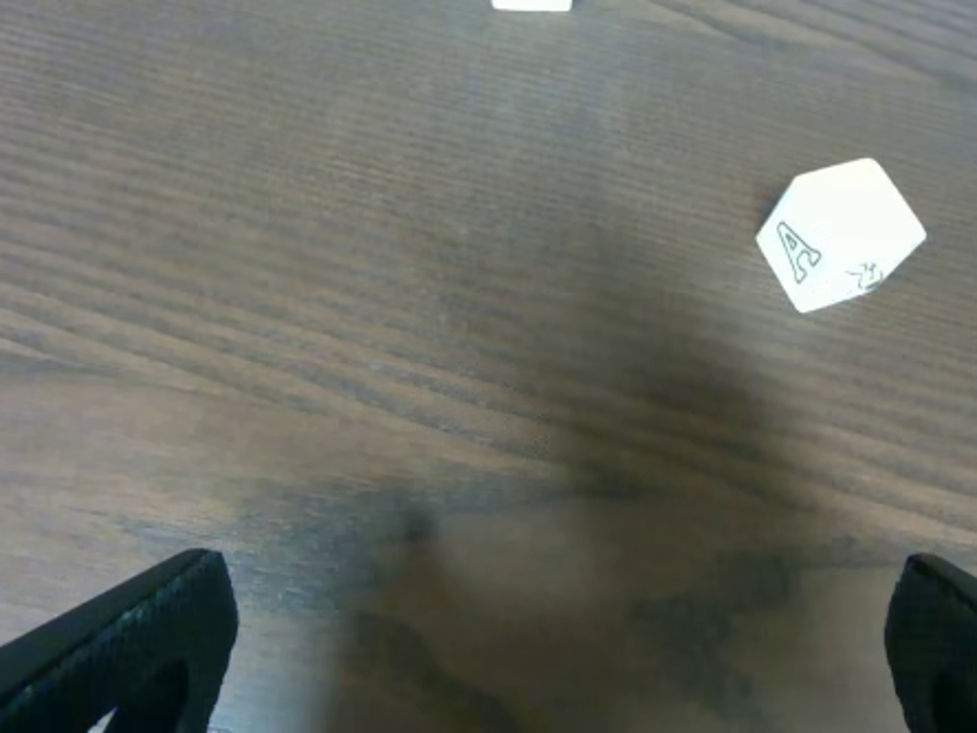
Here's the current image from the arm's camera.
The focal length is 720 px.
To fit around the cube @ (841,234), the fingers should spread 41 mm.
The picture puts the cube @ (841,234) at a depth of 195 mm.
